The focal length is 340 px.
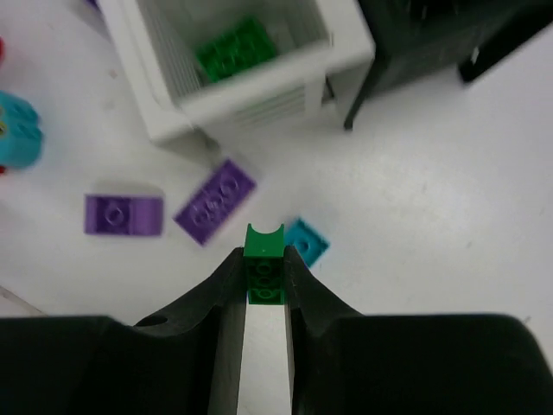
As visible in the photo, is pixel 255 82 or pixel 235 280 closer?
pixel 235 280

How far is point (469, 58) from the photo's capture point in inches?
9.95

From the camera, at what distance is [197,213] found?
26.1cm

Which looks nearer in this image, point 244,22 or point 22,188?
point 244,22

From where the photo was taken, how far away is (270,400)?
277mm

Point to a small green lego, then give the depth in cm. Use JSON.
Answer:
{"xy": [263, 237], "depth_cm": 14.3}

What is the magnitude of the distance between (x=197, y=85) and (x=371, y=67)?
0.408 ft

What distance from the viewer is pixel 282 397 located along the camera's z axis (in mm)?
276

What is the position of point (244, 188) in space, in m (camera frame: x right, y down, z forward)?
(-0.026, -0.017, 0.259)

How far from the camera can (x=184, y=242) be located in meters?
0.282

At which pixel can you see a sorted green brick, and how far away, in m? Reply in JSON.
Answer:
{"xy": [236, 51], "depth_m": 0.235}

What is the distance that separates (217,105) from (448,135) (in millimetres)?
203

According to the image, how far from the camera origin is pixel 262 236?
5.66 inches

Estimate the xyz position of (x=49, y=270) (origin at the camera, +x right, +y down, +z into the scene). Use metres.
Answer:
(-0.196, 0.051, 0.289)

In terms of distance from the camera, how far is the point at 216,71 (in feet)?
0.779

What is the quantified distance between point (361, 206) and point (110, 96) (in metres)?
0.229

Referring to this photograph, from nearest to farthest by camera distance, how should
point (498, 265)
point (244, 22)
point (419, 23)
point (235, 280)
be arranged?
1. point (235, 280)
2. point (419, 23)
3. point (244, 22)
4. point (498, 265)

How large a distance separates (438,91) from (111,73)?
27.1 cm

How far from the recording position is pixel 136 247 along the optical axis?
284 millimetres
